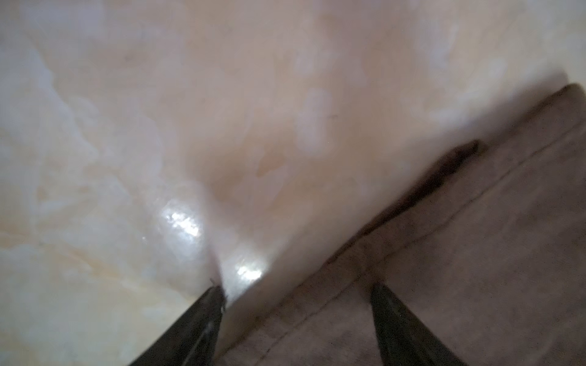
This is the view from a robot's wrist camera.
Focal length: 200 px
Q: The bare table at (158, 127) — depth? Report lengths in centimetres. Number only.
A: 7.6
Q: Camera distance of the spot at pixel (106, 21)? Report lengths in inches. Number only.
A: 2.6
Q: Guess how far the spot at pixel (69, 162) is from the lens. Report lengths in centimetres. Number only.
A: 7.5
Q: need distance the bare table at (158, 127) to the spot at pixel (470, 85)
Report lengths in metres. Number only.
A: 0.127
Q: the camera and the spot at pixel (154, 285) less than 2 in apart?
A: No.
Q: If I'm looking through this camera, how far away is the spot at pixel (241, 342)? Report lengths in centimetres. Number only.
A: 9.7
